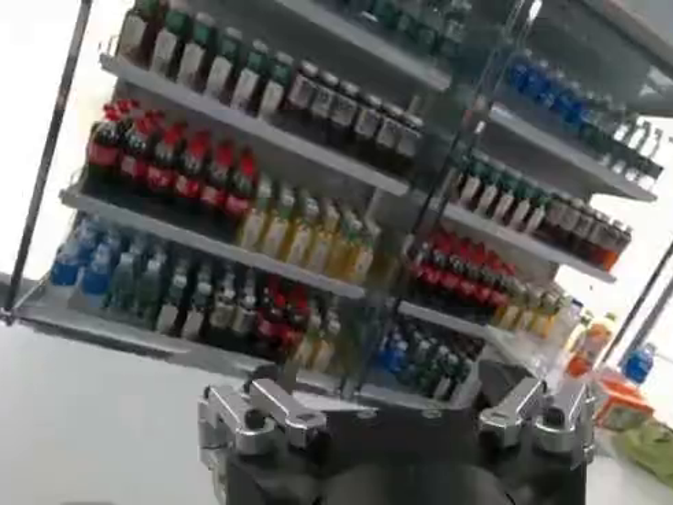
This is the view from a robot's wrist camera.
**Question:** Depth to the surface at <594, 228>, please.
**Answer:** 1.64 m

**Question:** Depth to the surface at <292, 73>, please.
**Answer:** 1.29 m

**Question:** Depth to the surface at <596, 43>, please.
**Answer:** 1.52 m

